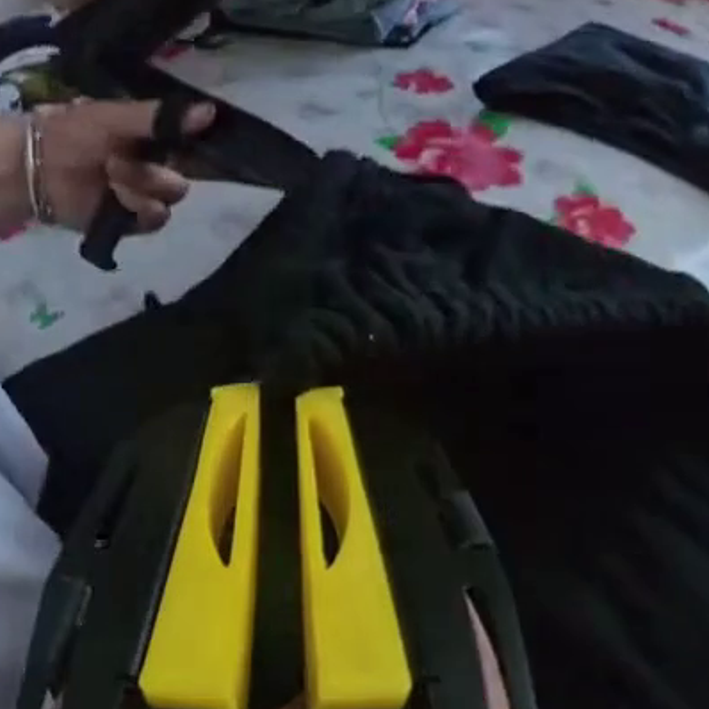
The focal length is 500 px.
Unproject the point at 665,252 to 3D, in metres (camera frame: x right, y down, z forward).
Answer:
(0.283, -0.094, 0.410)

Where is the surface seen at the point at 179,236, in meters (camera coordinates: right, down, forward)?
(-0.164, -0.116, 0.450)

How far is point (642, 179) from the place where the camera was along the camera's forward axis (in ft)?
1.54

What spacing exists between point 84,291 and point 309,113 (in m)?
0.34

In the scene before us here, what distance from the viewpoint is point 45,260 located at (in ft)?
1.46

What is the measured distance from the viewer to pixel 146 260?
0.43m

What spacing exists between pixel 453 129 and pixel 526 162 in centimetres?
9.3

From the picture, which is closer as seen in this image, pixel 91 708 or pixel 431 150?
pixel 91 708

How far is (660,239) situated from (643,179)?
0.09 m

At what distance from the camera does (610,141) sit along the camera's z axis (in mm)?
505

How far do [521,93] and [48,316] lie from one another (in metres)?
0.55

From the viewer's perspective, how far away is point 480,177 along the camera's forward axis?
47.3 centimetres

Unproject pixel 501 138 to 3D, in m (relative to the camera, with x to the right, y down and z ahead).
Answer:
(0.165, -0.233, 0.514)

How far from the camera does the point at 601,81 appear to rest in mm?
505

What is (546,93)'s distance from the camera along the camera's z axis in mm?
512

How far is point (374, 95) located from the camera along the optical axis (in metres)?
0.58

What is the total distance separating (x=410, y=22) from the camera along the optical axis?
65.6 centimetres

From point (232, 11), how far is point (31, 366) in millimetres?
675

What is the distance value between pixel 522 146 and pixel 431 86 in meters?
0.16

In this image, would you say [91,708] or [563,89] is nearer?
[91,708]
